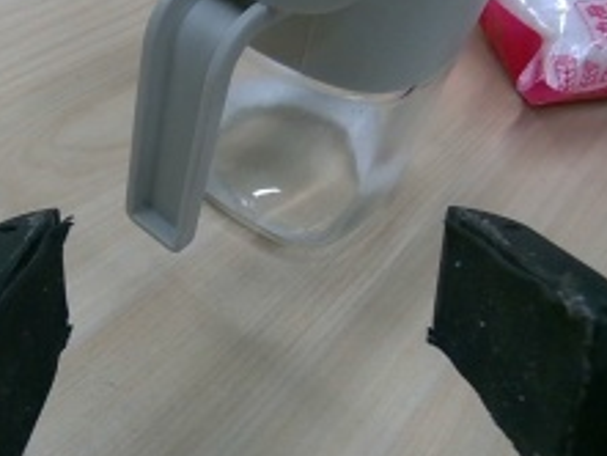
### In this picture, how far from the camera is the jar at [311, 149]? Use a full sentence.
The z-distance from the camera to the jar at [311, 149] is 23.4cm.

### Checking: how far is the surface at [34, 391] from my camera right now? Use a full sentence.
Along the camera's viewing axis, the surface at [34, 391] is 8.2cm out.

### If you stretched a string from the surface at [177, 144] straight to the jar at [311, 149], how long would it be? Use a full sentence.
As the crow flies, the surface at [177, 144] to the jar at [311, 149] is 9.9cm.

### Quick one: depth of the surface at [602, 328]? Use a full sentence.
The estimated depth of the surface at [602, 328] from the camera is 7.3cm.

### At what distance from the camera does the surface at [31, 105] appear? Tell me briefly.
The camera depth at the surface at [31, 105] is 21.8cm.

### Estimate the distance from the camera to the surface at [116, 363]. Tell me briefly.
The camera depth at the surface at [116, 363] is 16.0cm.

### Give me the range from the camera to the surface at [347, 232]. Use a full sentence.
Looking through the camera, the surface at [347, 232] is about 20.9cm away.

